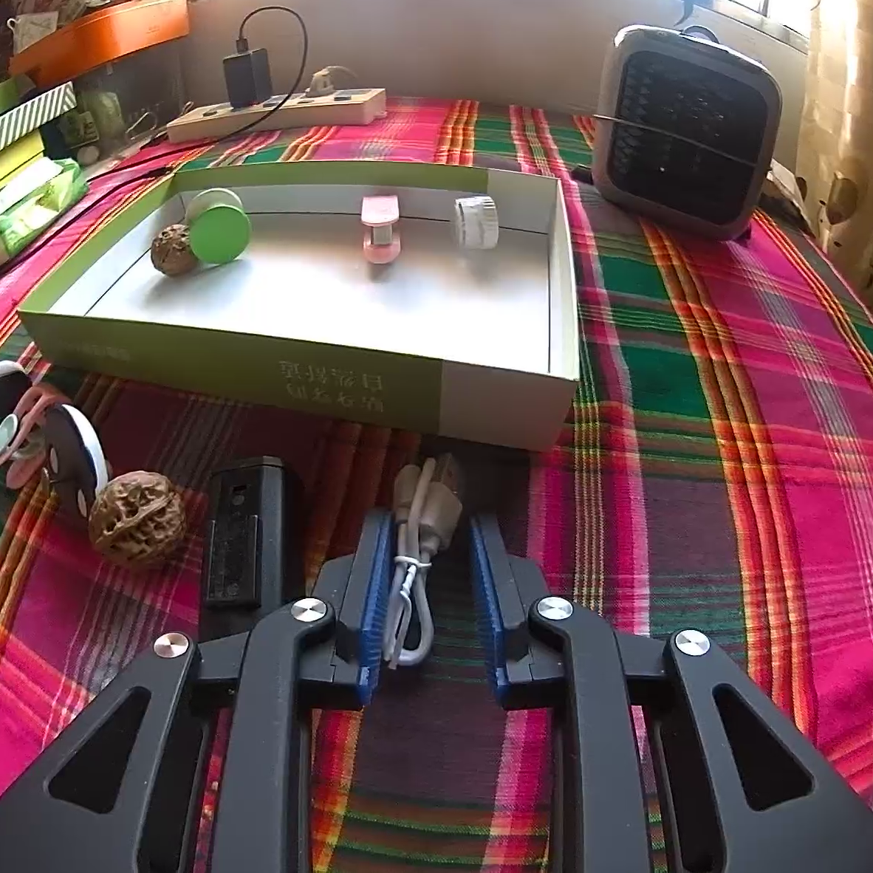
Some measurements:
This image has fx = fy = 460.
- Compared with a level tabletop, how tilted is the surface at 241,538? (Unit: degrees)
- 9°
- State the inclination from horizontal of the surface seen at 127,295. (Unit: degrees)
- 2°
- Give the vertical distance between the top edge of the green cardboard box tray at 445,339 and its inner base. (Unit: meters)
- 0.037 m
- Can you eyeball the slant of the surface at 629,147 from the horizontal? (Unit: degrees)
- 86°
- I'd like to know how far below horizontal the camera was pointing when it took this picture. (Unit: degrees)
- 55°
